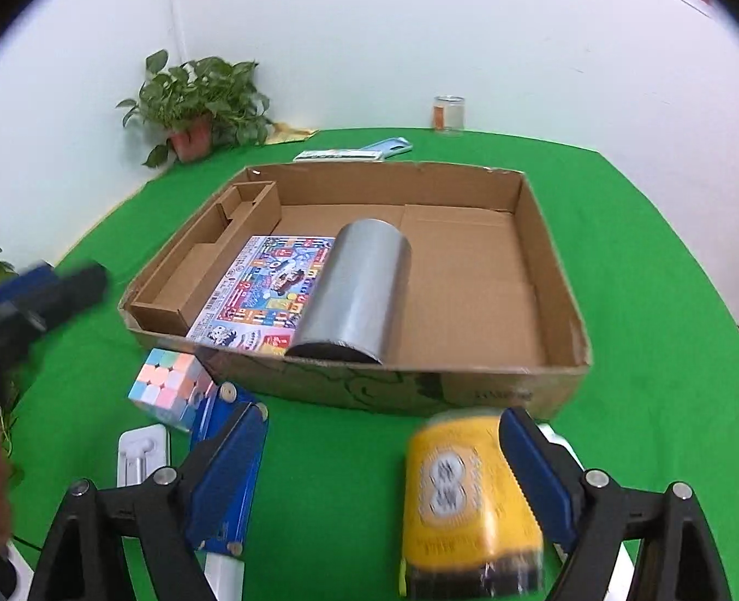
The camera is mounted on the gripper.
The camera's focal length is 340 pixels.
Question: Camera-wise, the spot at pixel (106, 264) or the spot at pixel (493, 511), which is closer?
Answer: spot at pixel (493, 511)

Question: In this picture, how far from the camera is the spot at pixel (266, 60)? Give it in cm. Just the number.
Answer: 79.0

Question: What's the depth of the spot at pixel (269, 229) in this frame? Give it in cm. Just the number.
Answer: 46.0

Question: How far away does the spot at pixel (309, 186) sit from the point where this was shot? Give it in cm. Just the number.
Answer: 51.1

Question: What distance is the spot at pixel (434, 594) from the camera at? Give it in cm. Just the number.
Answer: 11.2

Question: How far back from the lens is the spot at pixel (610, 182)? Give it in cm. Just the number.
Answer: 59.5

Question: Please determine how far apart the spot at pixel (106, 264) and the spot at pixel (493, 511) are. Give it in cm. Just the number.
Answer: 71.9

